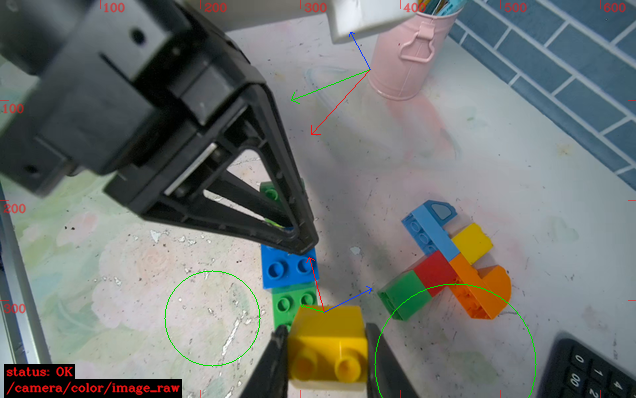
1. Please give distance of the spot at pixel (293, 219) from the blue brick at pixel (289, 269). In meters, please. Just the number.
0.031
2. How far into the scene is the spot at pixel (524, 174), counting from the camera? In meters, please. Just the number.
0.342
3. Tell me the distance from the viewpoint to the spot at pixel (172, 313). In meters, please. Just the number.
0.237
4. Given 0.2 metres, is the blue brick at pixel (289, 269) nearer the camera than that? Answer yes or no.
Yes.
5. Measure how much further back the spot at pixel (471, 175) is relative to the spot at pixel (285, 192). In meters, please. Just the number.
0.228
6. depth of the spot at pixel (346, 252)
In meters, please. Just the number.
0.276
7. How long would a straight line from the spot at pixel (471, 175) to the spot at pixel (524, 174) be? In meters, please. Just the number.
0.089
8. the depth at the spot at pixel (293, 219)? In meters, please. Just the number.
0.112
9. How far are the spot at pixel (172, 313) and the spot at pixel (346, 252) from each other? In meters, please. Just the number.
0.201
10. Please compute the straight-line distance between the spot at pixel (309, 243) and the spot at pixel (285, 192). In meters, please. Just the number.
0.033
